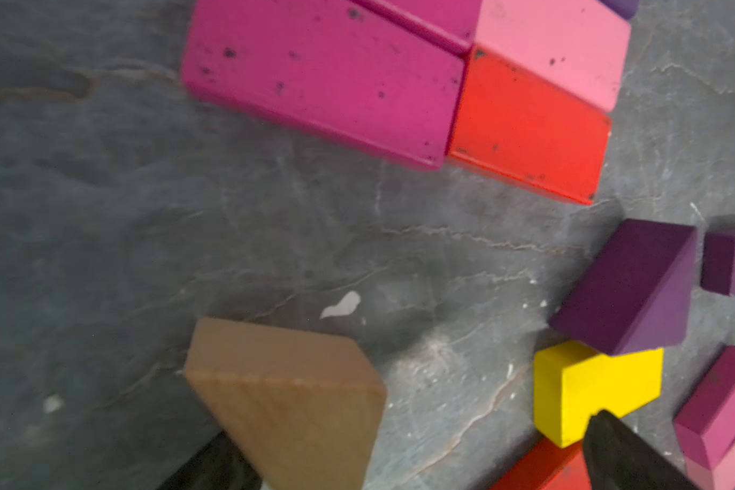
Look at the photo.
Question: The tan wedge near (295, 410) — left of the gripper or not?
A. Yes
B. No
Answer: A

